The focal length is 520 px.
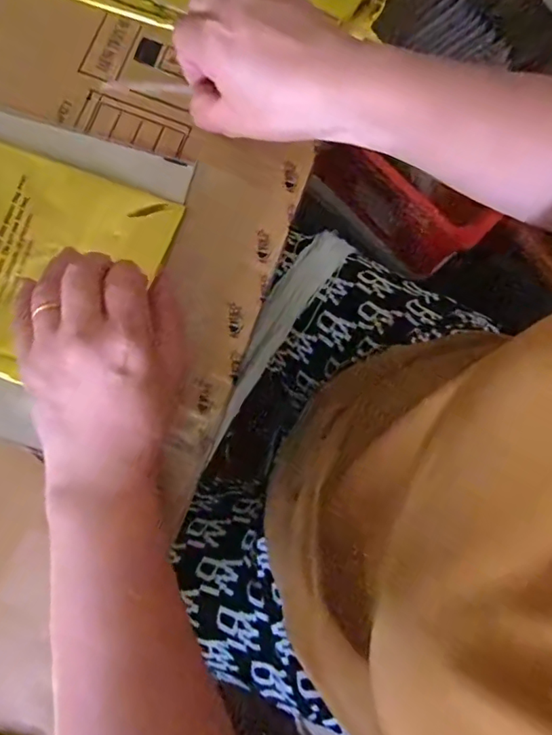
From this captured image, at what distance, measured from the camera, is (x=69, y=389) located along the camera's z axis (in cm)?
25.0

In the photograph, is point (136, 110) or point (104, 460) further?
point (136, 110)

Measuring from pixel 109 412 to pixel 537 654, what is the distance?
0.19 m

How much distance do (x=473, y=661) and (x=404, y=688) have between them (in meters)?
0.03

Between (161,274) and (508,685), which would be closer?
(508,685)

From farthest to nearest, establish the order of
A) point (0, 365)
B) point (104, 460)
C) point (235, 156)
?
point (235, 156), point (0, 365), point (104, 460)

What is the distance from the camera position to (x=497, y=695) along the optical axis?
7.18 inches

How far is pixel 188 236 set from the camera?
32.0cm

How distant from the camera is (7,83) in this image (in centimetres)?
31.4

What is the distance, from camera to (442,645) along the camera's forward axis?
204mm

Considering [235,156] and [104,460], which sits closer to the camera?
[104,460]

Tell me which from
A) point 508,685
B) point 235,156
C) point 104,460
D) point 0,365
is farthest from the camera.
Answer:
point 235,156

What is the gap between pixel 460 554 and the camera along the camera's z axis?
22.2 cm

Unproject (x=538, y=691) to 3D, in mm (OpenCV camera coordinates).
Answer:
(77, 95, 176)

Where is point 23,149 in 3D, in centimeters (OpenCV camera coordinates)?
(-16.1, -13.9, 30.6)

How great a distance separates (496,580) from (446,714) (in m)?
0.05

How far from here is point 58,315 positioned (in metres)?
0.25

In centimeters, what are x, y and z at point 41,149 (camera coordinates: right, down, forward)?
(-15.0, -14.0, 30.8)

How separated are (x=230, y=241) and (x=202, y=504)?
0.32 metres

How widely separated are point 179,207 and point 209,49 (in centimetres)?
9.3

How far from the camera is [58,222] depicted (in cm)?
30.6

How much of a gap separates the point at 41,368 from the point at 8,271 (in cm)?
8.7

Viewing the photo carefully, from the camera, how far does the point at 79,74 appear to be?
321mm
